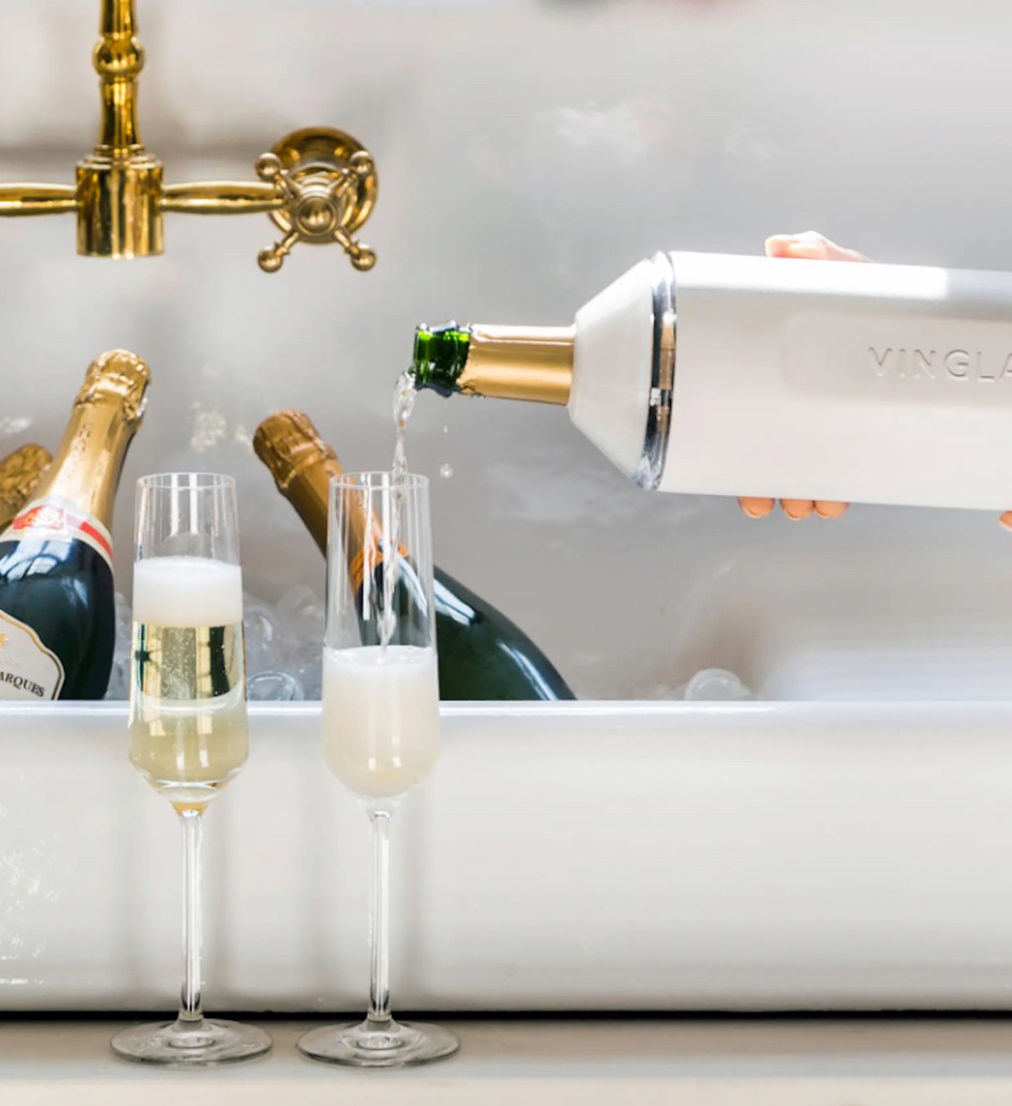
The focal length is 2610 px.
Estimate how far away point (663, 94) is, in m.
1.421
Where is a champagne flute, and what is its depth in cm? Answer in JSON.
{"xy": [187, 716], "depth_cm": 96.7}
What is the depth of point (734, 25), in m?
1.416
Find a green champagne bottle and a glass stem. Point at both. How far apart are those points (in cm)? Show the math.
Green champagne bottle: at (457, 607), depth ≈ 134.0 cm
Glass stem: at (191, 916), depth ≈ 98.6 cm
Offset across the image ≈ 14.4 cm
Depth offset = 134.0 − 98.6 = 35.4 cm
Total distance = √(offset across the image² + depth offset²) = √(14.4² + 35.4²) = 38.2 cm
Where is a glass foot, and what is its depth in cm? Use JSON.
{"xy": [379, 1044], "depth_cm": 98.0}
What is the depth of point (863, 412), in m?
1.010
